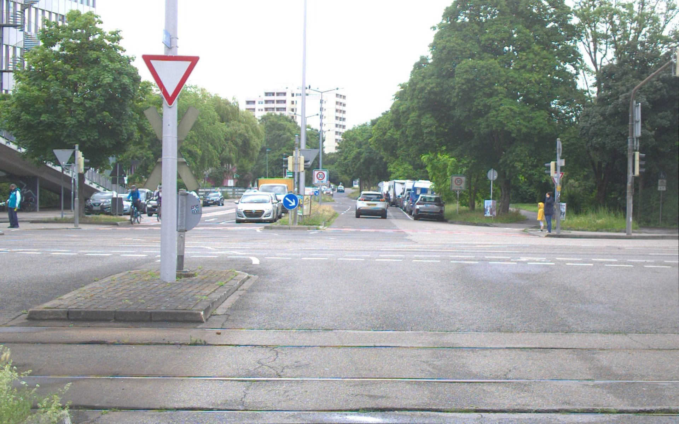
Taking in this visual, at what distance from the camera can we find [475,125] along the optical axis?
70.0m

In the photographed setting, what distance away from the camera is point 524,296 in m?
16.5

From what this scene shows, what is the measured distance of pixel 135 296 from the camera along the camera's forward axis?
15283 mm

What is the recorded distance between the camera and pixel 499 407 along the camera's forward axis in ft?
28.6

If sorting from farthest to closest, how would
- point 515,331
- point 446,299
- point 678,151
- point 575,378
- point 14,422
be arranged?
point 678,151
point 446,299
point 515,331
point 575,378
point 14,422

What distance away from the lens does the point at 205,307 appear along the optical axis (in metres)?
14.2

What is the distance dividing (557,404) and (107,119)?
43745 millimetres

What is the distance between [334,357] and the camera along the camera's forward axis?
36.3 feet

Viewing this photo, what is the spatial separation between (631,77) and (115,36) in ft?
86.7

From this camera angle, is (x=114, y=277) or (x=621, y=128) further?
(x=621, y=128)

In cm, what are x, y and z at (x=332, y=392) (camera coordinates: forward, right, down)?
(924, -3, 140)

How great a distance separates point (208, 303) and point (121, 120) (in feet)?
124

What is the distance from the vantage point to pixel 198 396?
899 centimetres

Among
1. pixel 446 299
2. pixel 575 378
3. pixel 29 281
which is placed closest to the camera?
pixel 575 378

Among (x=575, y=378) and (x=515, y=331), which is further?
(x=515, y=331)

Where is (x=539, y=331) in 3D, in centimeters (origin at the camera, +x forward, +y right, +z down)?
(1355, 227, 138)

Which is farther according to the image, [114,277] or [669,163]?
[669,163]

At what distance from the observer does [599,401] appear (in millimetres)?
9001

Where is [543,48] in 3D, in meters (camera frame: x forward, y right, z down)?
(65.34, 11.10, -8.52)

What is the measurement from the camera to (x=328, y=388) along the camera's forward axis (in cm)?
947

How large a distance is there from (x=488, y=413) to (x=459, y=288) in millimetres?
9003

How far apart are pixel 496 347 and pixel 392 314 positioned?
8.55 feet

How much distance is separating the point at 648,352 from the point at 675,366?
1139mm
